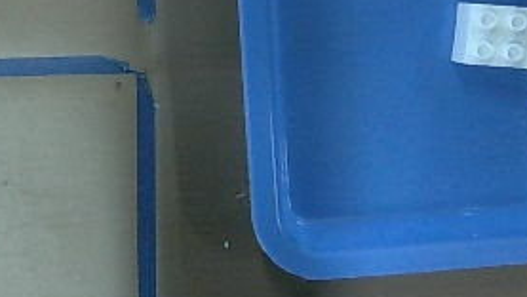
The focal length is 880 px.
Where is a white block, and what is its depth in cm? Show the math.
Location: (495, 35)
Endpoints: (519, 66), (524, 8)
Apparent size = √((524 − 519)² + (66 − 8)²) = 58 px
Physical size ≈ 3.1 cm
Depth = focal length × physical size ÷ apparent size = 880 × 3.1 ÷ 58 = 47.0 cm
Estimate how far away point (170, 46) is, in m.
0.48
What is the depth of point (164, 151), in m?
0.49
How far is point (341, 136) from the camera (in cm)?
48.8
